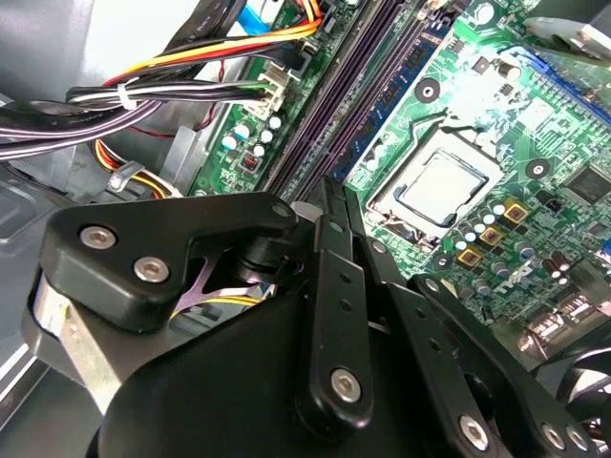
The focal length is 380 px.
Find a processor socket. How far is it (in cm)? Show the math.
Pixel: (446, 176)
Endpoints: (404, 224), (474, 144)
Size in the image = √((474 - 404)² + (224 - 144)²) = 106 px
True size ≈ 5.7 cm
Distance = focal length × true size / size in the image = 380 × 5.7 / 106 = 20.4 cm
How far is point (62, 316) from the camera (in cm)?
7.4
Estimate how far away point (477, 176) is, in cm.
20.2
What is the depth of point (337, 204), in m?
0.150
